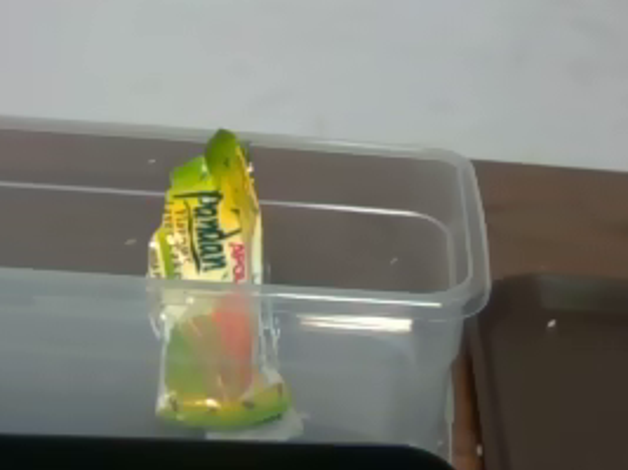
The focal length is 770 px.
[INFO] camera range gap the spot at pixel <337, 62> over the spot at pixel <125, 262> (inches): 6.8
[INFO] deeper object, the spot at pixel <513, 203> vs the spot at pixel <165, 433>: spot at pixel <513, 203>
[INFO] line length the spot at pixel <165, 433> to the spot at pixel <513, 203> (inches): 12.9
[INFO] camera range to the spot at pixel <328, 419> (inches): 11.4
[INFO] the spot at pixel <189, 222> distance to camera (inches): 13.0
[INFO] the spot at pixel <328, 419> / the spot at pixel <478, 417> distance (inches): 3.3
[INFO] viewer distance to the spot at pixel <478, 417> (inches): 13.3
